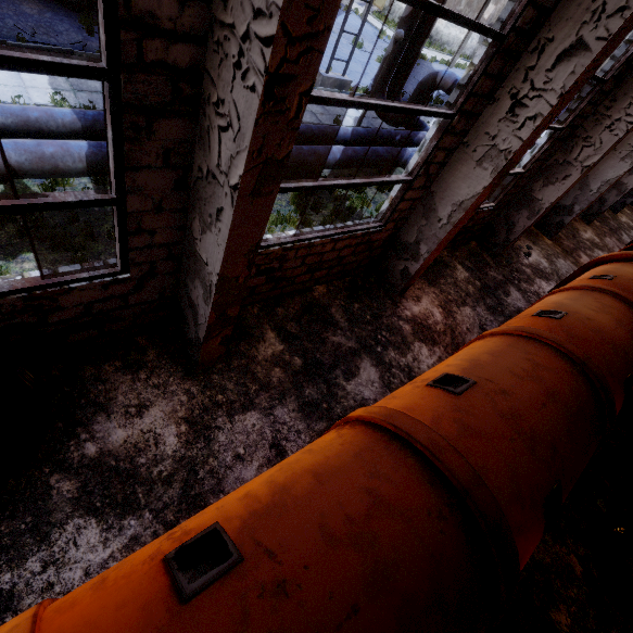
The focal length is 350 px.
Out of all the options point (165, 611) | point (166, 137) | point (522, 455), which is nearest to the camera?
point (165, 611)

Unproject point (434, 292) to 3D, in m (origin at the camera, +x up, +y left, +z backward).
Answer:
(0.58, -2.80, -8.34)

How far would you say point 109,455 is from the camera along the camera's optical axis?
4.00 metres

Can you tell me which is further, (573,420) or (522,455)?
(573,420)

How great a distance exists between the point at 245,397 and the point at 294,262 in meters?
2.28

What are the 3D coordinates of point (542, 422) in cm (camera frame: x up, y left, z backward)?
(-112, -237, -376)

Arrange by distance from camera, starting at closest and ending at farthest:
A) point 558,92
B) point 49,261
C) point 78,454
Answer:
point 78,454 → point 558,92 → point 49,261

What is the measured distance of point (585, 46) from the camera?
14.0 feet

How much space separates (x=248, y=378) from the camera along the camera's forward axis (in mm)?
5234

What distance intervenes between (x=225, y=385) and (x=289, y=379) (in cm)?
101

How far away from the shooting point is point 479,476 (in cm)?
300

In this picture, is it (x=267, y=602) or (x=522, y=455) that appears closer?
(x=267, y=602)

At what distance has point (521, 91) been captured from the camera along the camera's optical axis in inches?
193

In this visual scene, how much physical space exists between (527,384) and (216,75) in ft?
14.3

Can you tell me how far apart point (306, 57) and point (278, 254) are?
10.5 ft

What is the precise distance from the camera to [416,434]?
320 cm

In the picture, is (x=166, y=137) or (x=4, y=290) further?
(x=4, y=290)

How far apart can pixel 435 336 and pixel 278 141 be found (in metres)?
5.96

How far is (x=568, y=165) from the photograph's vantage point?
8417 millimetres

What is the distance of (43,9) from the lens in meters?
10.6

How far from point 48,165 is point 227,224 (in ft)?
14.7

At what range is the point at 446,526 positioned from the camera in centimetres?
269

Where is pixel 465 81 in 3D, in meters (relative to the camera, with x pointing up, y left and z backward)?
(3.28, -2.07, -4.84)
